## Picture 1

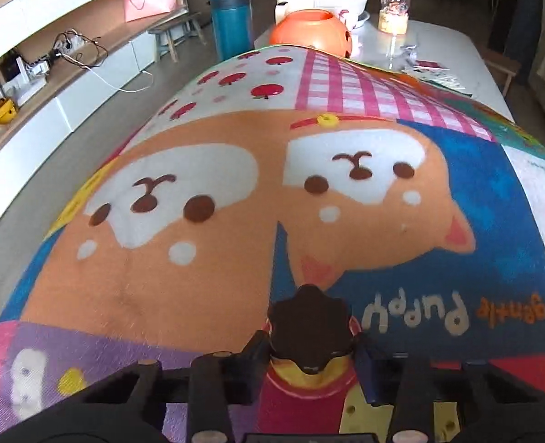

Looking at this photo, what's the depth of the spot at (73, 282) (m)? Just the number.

0.205

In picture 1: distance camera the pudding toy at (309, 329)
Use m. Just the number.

0.121

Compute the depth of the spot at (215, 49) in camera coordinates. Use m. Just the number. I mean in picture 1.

1.794

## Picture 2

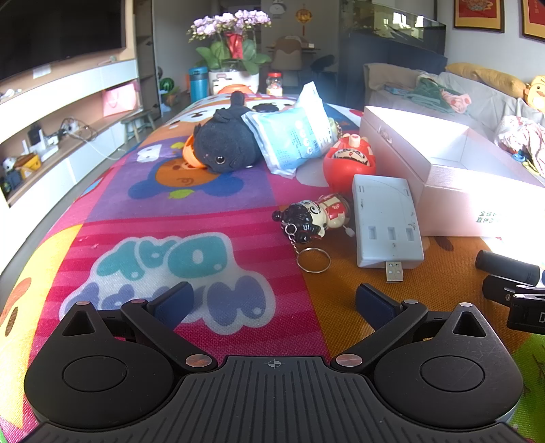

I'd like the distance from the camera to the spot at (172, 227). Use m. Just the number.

0.207

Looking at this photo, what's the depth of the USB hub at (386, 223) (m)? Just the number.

0.172

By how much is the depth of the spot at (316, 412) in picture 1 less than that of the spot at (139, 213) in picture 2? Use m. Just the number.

0.070

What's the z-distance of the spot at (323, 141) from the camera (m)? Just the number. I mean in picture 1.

0.250

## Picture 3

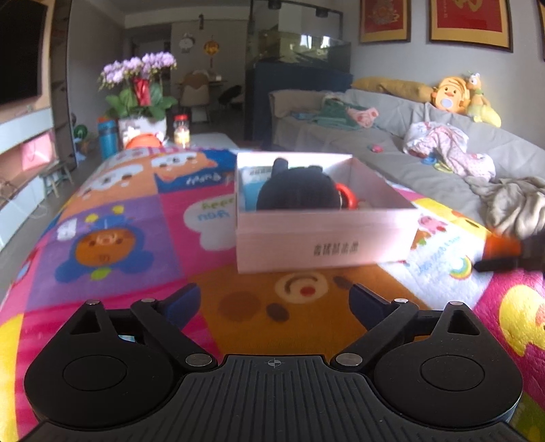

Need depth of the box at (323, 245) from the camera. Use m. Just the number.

0.247

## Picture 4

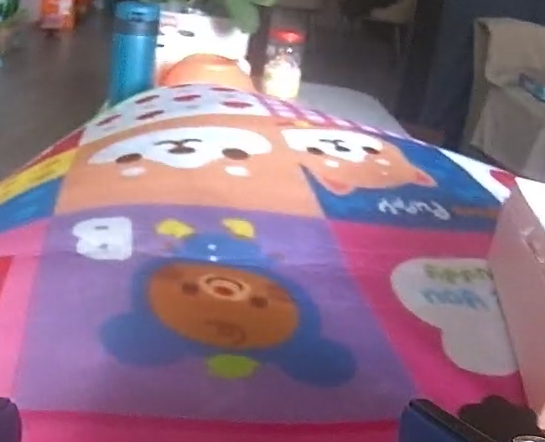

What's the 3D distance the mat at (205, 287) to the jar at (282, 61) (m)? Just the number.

1.050

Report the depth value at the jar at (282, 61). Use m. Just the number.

1.331

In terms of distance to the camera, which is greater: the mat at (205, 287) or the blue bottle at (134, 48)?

blue bottle

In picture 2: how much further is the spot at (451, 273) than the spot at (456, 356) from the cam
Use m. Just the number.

0.113

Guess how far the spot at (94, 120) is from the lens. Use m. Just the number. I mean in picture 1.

1.446

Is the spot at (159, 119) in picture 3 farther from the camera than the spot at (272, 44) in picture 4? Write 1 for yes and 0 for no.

0

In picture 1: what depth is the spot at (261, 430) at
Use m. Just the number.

0.146

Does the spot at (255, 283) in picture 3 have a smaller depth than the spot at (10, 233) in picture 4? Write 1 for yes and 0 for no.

1

